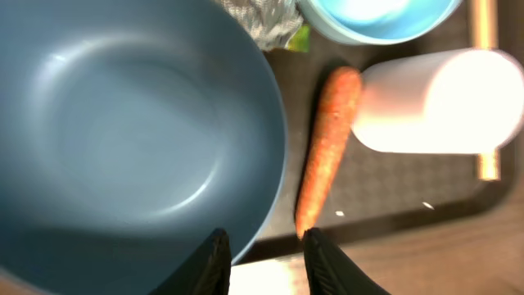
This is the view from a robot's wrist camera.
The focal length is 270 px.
Question: In order to align with the small light-blue bowl @ (391, 29), should the arm translate left or right?
Answer: Right.

Question: Quick one: in the hand's frame, is the small light-blue bowl @ (391, 29) up or down from the tool line, and how far?
Answer: 66 mm up.

Question: What is the distance between the camera and the small light-blue bowl @ (391, 29)?
Answer: 191 mm.

